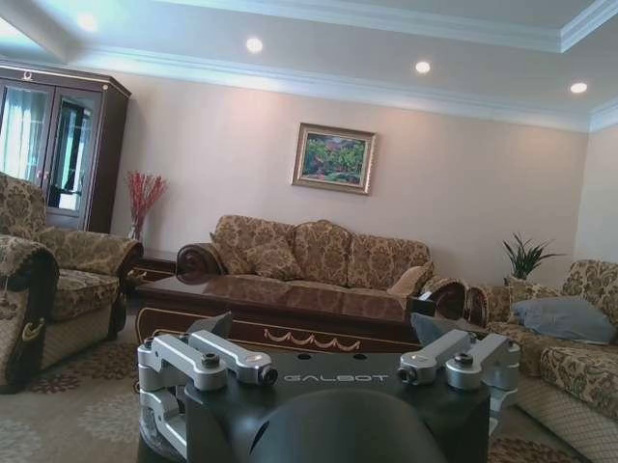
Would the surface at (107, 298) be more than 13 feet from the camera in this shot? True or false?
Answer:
False.
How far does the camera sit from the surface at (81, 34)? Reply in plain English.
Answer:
In camera coordinates, the surface at (81, 34) has a depth of 12.0 feet.
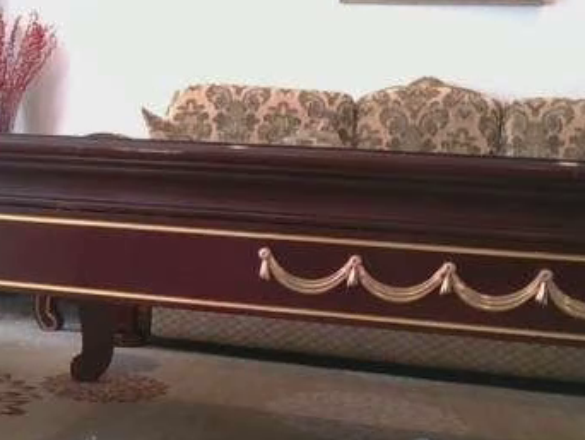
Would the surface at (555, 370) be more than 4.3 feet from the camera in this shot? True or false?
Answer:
True.
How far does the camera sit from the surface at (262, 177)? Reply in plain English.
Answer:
In camera coordinates, the surface at (262, 177) has a depth of 2.7 feet.
